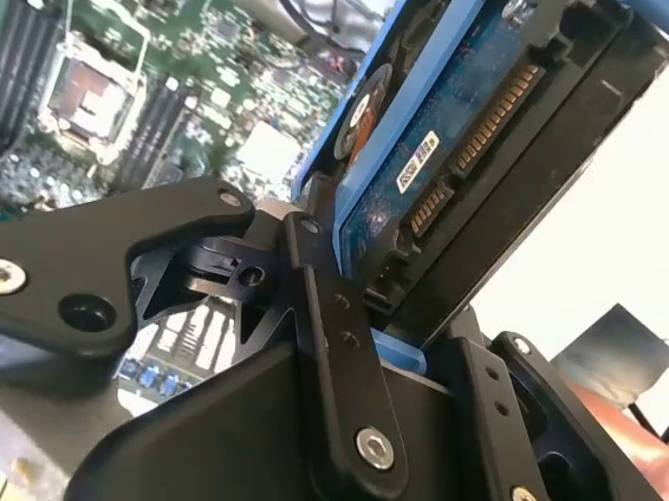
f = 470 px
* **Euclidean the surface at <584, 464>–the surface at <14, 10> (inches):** 19
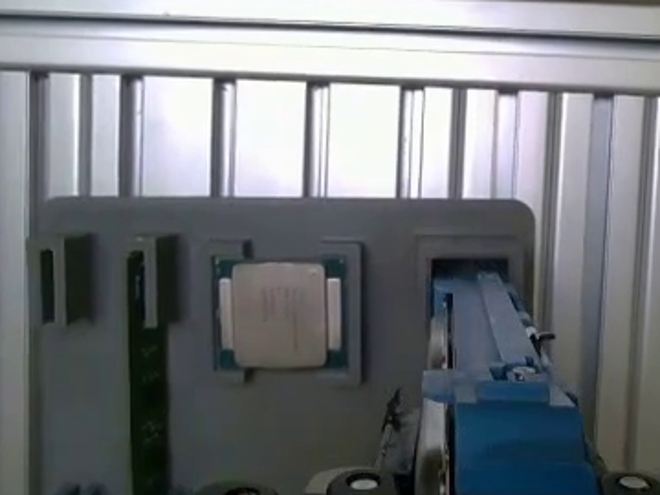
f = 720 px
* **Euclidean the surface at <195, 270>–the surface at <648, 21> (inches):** 8
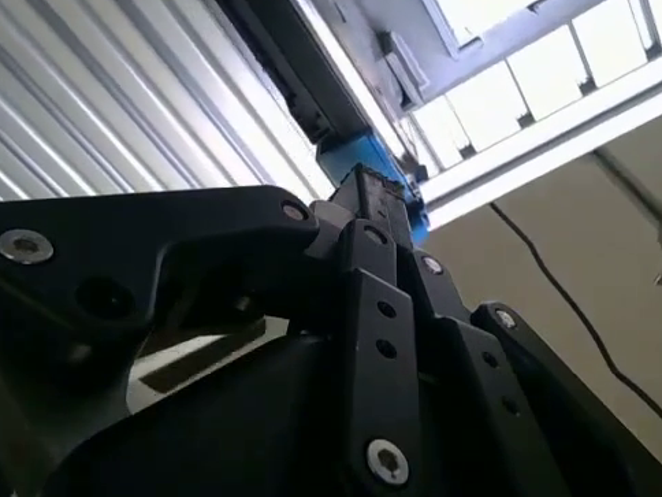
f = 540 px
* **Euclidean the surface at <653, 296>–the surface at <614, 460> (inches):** 59
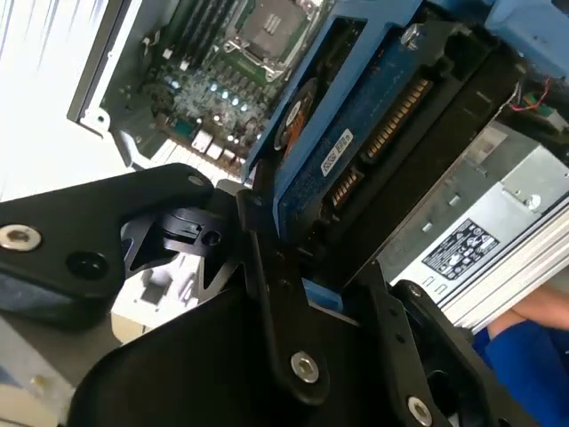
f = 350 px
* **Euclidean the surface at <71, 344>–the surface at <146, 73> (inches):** 16
